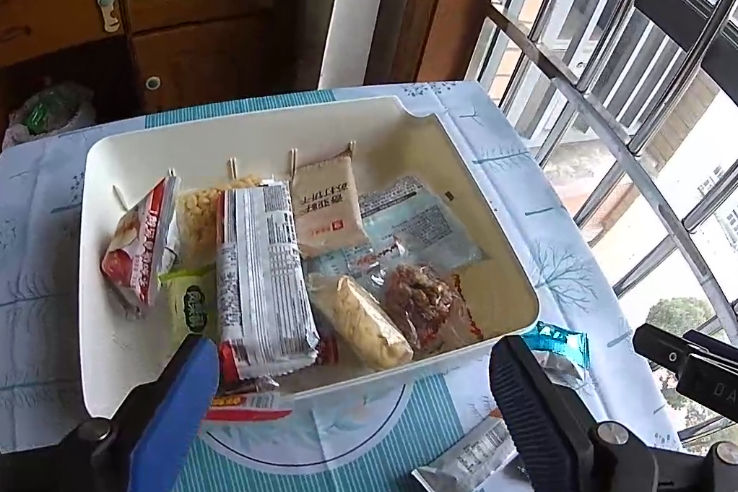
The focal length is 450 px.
the on-screen vertical direction for getting the orange-and-silver bar at (464, 467) to the white tray at (100, 243) is up
In this photo, the way the white tray at (100, 243) must go, left or right, to reach the long black-and-white wrapper is right.
If the orange-and-silver bar at (464, 467) were picked up and set down at the white tray at (100, 243), it would have traveled across the image to the left.
The yellow bar at (370, 323) sits, compared with the white tray at (100, 243), to the right in the photo.
Vertical direction in the photo, the long black-and-white wrapper to the orange-and-silver bar at (464, 467): down.
